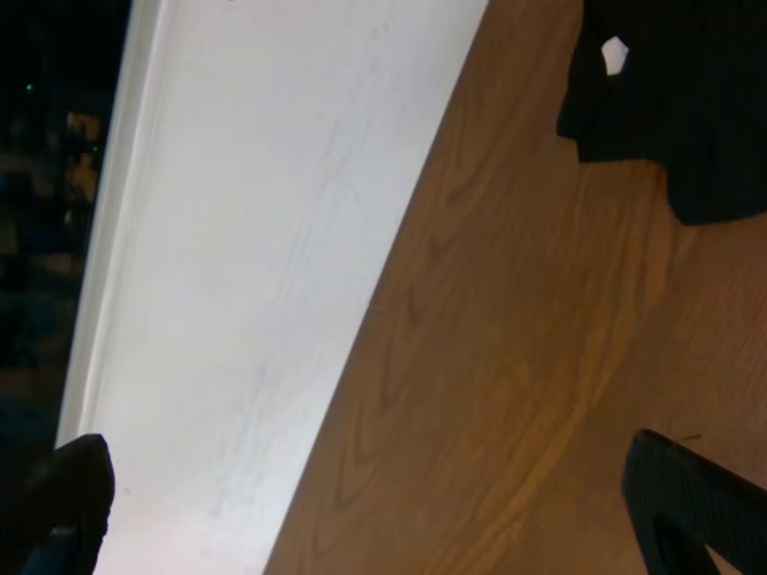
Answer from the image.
How far is the black knit short-sleeved shirt at (718, 106) from where the fingertips are, in centimeters?

44 centimetres

